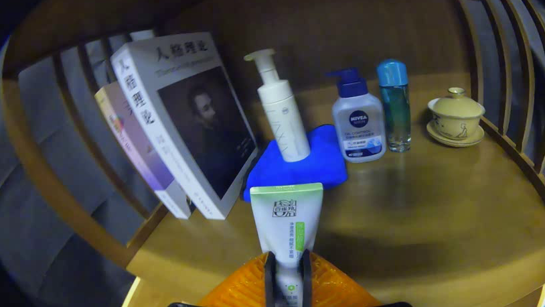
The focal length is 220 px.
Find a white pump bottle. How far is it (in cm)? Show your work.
Pixel: (281, 108)
Endpoints: (264, 110), (295, 99)
Apparent size = √((295 − 264)² + (110 − 99)²) = 33 px
True size ≈ 4.3 cm
Depth = focal length × true size ÷ apparent size = 220 × 4.3 ÷ 33 = 28.7 cm
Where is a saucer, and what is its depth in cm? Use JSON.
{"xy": [456, 143], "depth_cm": 23.2}
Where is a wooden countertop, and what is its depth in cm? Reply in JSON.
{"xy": [428, 218], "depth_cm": 17.8}
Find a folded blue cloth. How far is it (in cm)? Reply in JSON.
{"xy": [321, 168], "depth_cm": 26.0}
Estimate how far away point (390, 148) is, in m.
0.28
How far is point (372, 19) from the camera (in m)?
0.24
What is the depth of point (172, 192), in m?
0.26
